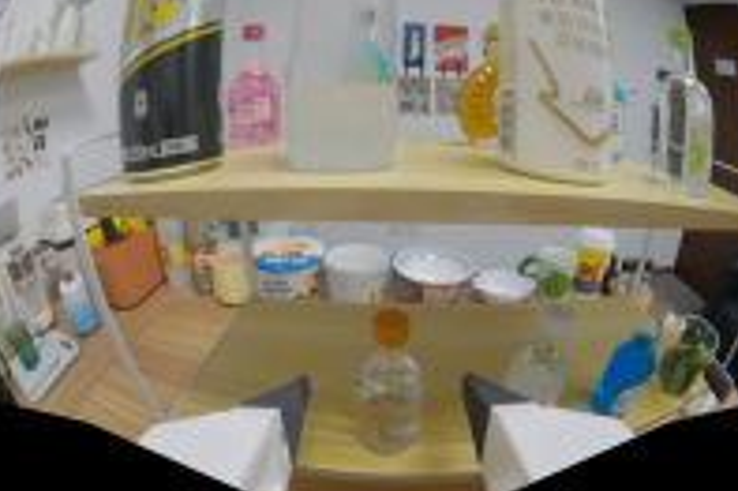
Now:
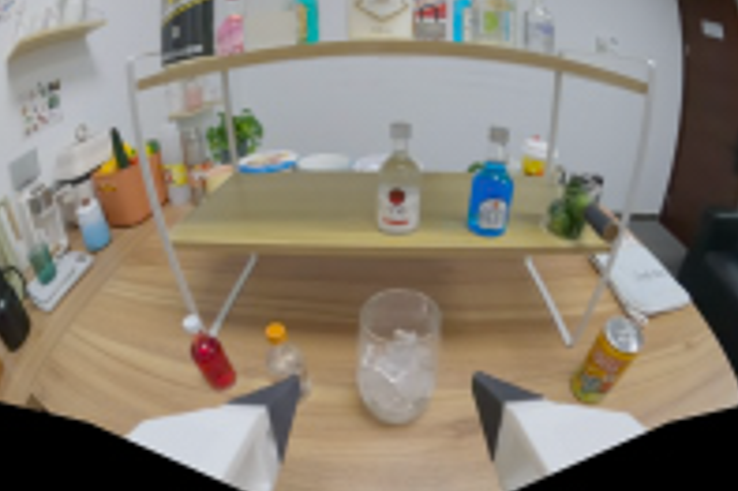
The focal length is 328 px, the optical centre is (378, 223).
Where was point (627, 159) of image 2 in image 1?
hidden
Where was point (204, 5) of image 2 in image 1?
[201, 45]
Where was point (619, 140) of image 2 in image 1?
hidden
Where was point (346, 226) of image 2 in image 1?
[444, 429]
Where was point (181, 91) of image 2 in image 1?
hidden
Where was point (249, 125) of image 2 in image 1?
hidden
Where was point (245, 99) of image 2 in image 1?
hidden
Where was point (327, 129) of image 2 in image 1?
hidden
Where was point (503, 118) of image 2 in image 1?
hidden
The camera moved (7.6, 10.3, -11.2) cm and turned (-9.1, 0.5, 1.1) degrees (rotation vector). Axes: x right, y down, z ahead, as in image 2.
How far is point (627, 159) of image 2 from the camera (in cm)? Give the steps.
In image 1: hidden, so can't triangulate
Depth: about 201.9 cm
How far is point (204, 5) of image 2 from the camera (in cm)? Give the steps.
In image 1: (201, 45)
Lens distortion: too large to triangulate
Depth: about 21.0 cm
